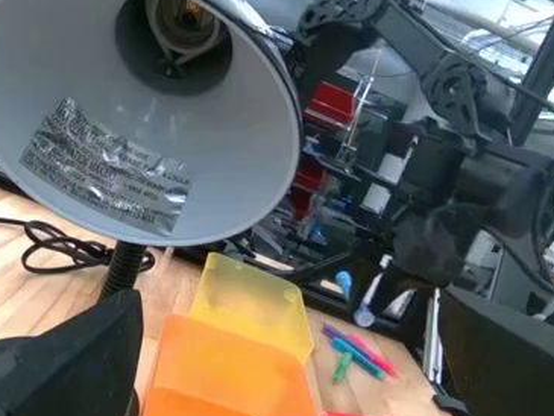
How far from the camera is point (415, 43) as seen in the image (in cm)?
54.5

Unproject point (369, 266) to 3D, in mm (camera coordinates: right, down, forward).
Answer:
(97, 62, 523)

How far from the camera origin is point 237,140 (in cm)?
23.4

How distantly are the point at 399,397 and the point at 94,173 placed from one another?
51.5cm

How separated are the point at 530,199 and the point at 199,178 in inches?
12.64

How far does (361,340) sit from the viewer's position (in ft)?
2.413

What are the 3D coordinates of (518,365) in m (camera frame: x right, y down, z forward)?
(0.040, 0.026, 0.082)

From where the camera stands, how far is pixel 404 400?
0.619 metres

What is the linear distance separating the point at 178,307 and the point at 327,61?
1.234 feet

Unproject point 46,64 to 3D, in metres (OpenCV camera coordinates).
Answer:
(-0.101, -0.063, 0.211)

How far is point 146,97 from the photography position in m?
0.264

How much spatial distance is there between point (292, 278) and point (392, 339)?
7.91 inches

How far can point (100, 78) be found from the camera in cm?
24.7

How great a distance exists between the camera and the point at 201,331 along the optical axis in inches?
16.54

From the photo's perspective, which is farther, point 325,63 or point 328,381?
point 325,63

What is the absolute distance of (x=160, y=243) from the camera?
0.241 m

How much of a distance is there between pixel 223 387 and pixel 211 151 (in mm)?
266

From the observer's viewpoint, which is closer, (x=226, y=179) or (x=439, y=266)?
(x=226, y=179)

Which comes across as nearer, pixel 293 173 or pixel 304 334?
pixel 293 173

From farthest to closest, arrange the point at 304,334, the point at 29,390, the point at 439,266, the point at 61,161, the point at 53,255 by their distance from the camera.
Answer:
the point at 53,255
the point at 304,334
the point at 439,266
the point at 61,161
the point at 29,390

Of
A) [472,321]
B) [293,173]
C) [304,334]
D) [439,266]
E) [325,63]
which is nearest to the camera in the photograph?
[472,321]

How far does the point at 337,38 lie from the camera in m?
0.655

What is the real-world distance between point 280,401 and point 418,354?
43.0 cm
